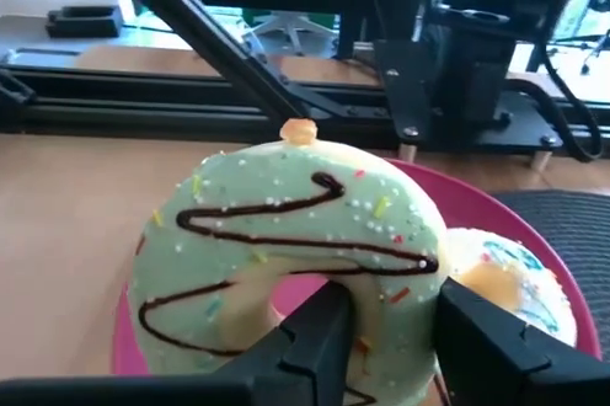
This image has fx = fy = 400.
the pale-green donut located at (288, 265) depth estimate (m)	0.094
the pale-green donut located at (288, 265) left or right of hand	left
